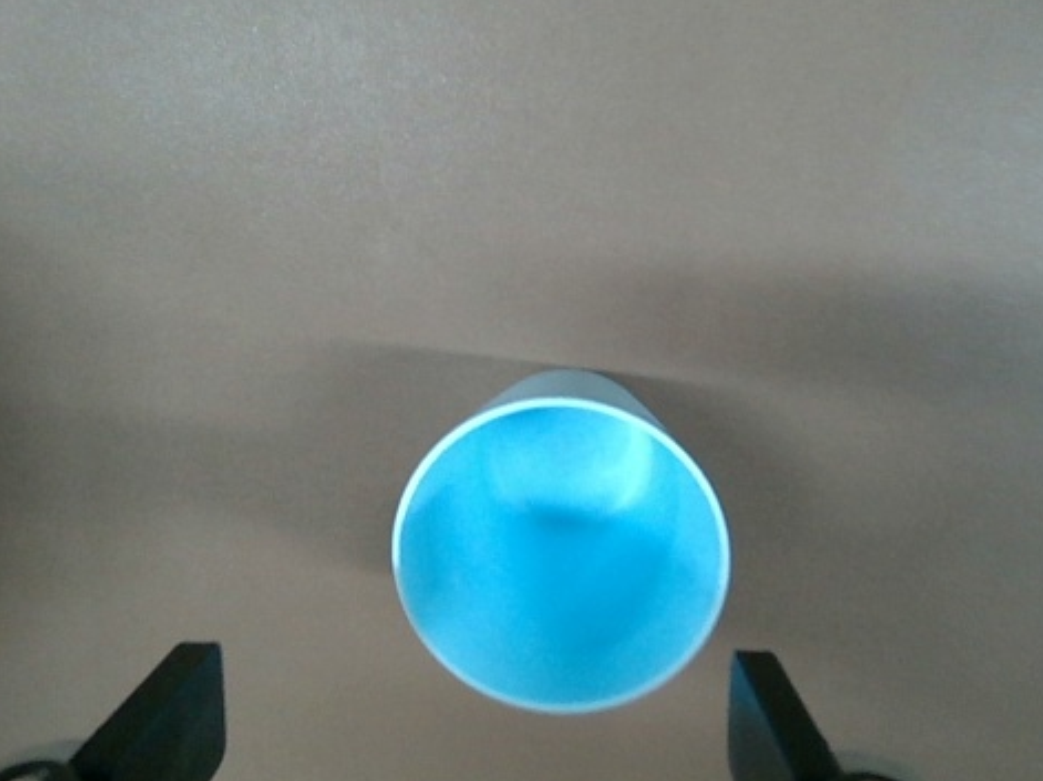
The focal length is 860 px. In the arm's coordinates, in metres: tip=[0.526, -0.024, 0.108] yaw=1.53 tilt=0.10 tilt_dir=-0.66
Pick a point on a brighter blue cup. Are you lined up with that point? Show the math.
Brighter blue cup: pixel (561, 556)
Where the gripper would land: (521, 501)
Error right in the image ~ 0.013 m
Error up in the image ~ -0.014 m
Image right, in the arm's axes = (cos(yaw), sin(yaw)) = (cos(1.53), sin(1.53)) = (0.041, 0.999)
Image up, in the arm's axes = (-sin(yaw), cos(yaw)) = (-0.999, 0.041)
Move = error right * image right + error up * image up = 0.013 * (0.041, 0.999) + (-0.014) * (-0.999, 0.041) = (0.015, 0.012) m
Target = tip + move = (0.526, -0.024) + (0.015, 0.012) = (0.541, -0.012) m
Length of the move = sqrt(0.015**2 + 0.012**2) = 0.019 m
Lined up (within 0.02 m)? 0.019 < 0.02, so yes
